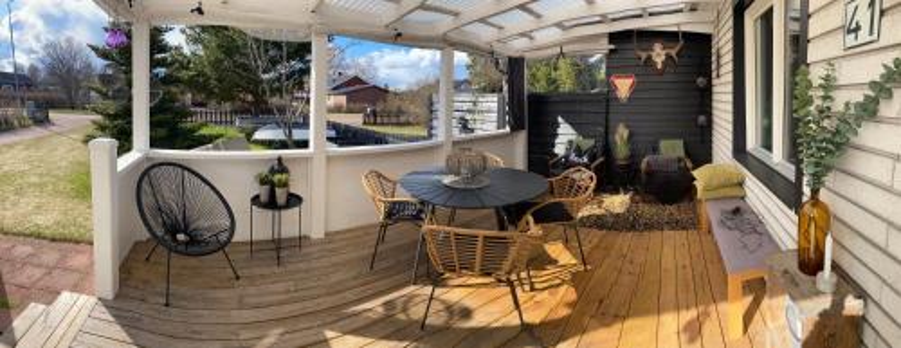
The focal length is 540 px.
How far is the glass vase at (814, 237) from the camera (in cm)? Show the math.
Edges: (816, 188), (811, 276)
Actual span ≈ 32.2 cm
Span in the image = sqrt((816 - 811)^2 + (276 - 188)^2) = 88 px
Distance = focal length * actual span / span in the image = 540 * 32.2 / 88 = 197.6 cm
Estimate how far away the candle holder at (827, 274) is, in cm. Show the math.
Edges: (828, 233), (828, 293)
Actual span ≈ 20.1 cm
Span in the image = 293 - 233 = 60 px
Distance = focal length * actual span / span in the image = 540 * 20.1 / 60 = 180.9 cm
